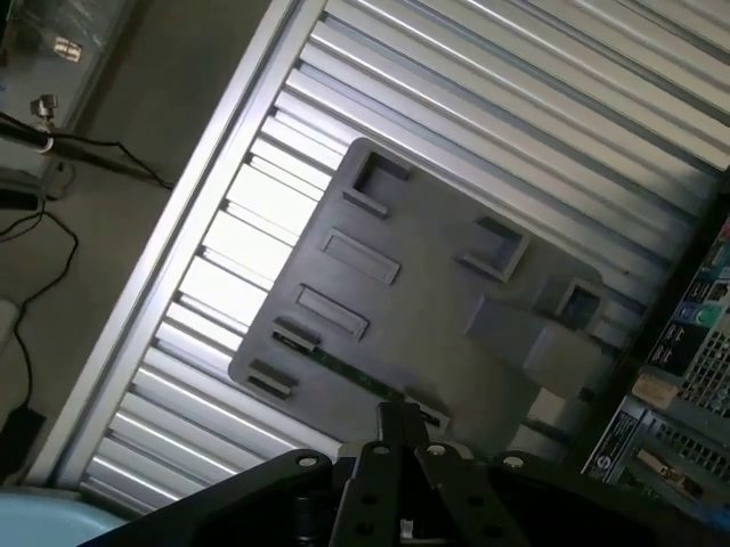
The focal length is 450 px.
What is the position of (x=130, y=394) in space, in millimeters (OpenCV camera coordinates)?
(-180, 90, 343)

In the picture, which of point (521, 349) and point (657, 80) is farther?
point (657, 80)

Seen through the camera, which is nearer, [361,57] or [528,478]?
[528,478]

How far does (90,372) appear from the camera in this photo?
0.34 metres

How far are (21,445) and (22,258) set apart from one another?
508 mm

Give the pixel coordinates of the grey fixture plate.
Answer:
(422,290)

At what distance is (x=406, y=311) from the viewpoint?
337mm

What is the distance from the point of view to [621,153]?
34.1 cm

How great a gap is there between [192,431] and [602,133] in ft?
1.28

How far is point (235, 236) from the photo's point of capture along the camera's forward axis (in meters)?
0.34

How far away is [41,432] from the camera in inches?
47.41

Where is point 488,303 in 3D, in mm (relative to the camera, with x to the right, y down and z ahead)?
(89, 18, 322)

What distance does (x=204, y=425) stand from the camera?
349 millimetres

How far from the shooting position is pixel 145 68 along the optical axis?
113.5cm

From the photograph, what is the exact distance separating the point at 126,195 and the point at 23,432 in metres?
0.70

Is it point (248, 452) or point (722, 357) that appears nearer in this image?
point (722, 357)

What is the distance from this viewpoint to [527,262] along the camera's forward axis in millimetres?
338

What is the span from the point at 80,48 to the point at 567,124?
1.13m
